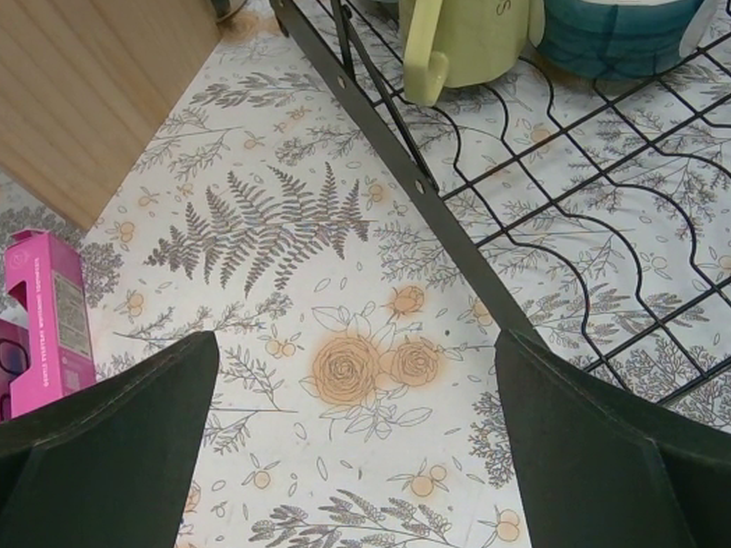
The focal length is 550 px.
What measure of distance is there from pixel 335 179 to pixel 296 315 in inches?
4.01

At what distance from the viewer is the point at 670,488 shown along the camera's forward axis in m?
0.066

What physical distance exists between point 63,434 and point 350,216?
0.298 metres

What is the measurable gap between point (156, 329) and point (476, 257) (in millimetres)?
213

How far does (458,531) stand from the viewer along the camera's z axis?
279 millimetres

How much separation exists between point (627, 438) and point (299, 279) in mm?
287

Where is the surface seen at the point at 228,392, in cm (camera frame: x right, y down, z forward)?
(-8.3, 7.1, 32.9)

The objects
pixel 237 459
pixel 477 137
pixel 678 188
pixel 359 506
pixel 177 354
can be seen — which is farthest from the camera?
pixel 477 137

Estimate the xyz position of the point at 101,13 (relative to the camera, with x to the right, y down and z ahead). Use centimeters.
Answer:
(-17.0, -16.8, 34.7)

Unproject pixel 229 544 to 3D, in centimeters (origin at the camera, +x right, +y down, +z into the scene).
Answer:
(-7.4, 14.6, 29.3)

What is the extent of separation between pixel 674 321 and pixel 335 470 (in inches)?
8.08

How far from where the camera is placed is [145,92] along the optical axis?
0.402 metres

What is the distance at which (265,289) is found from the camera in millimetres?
354

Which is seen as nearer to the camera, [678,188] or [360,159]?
[678,188]

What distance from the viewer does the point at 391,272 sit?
34.5cm

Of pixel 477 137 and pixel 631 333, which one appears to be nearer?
pixel 631 333

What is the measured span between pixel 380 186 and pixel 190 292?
145 millimetres

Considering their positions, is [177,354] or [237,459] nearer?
[177,354]

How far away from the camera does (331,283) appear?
348 mm

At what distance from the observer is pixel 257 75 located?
1.425 ft

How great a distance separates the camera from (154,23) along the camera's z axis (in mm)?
388

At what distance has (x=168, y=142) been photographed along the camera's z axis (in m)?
0.420

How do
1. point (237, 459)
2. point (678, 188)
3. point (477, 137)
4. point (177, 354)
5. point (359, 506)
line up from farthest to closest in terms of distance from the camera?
point (477, 137) > point (678, 188) > point (237, 459) > point (359, 506) > point (177, 354)
